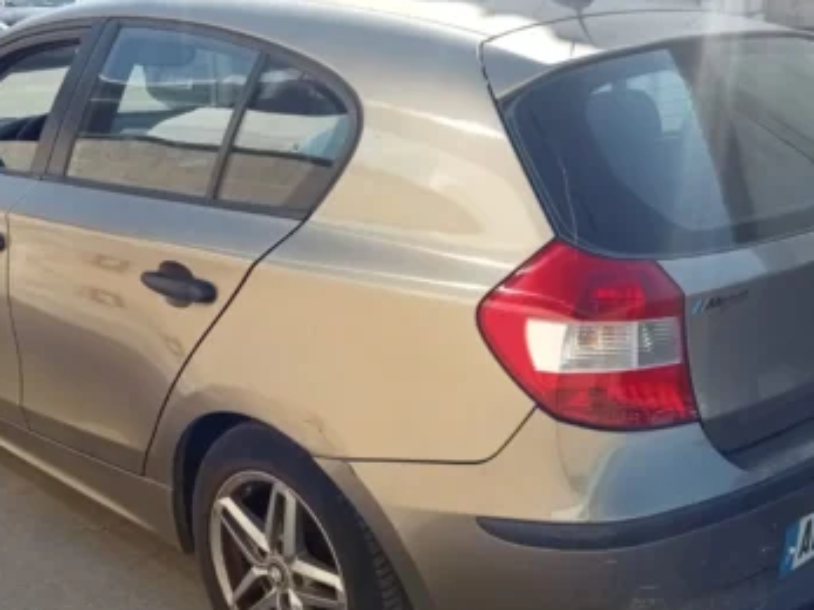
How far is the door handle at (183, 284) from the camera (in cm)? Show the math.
Edges: (153, 268), (209, 304)
Physical size ≈ 13.9 cm
Size in the image = sqrt((209 - 153)^2 + (304 - 268)^2) = 67 px
Focal length ≈ 1140 px
Distance from the camera = focal length * physical size / size in the image = 1140 * 13.9 / 67 = 236.5 cm
